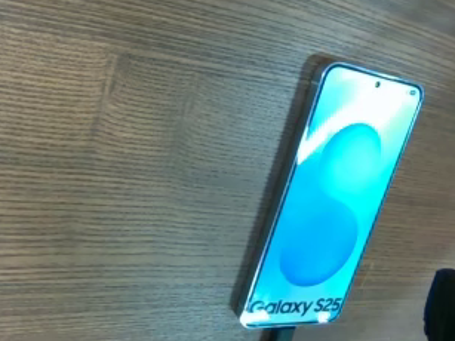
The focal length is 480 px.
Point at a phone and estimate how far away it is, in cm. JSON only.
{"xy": [363, 103], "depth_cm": 23.4}
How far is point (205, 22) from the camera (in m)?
0.20
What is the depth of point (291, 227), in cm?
24.1
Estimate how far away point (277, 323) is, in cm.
26.0
